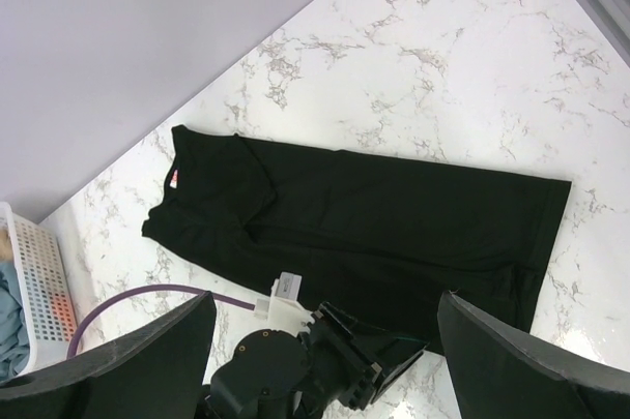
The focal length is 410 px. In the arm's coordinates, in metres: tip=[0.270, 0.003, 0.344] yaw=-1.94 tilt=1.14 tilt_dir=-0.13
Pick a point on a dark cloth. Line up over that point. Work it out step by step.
Dark cloth: at (383, 233)
Spot straight below the gripper: (473, 322)
Gap right in the picture ≈ -0.093 m
Gap up in the picture ≈ 0.109 m
Picture right, in the arm's axes = (cos(yaw), sin(yaw)) = (cos(-1.94), sin(-1.94)) = (-0.361, -0.933)
Picture up, in the arm's axes = (-sin(yaw), cos(yaw)) = (0.933, -0.361)
Move = gap right * picture right + gap up * picture up = -0.093 * (-0.361, -0.933) + 0.109 * (0.933, -0.361) = (0.135, 0.047) m
New position = tip + move = (0.270, 0.003) + (0.135, 0.047) = (0.405, 0.050) m
Length of the move = sqrt(0.135^2 + 0.047^2) = 0.143 m
Lined up already (within 0.02 m)? 0.143 >= 0.02, so no
